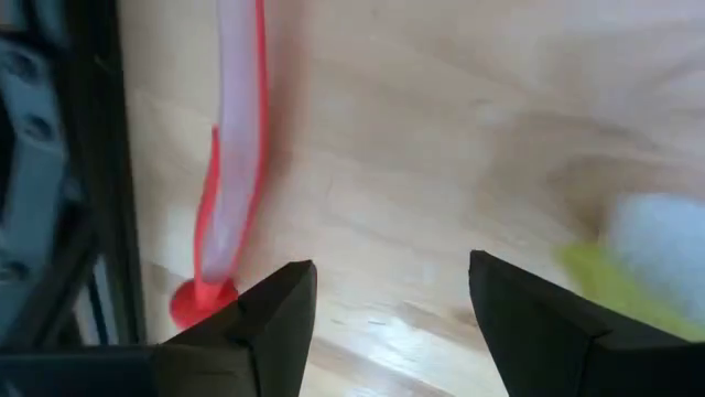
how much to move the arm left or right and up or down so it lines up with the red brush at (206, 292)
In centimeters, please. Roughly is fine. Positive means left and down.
(8, 4)
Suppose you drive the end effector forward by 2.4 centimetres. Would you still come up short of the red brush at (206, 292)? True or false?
true
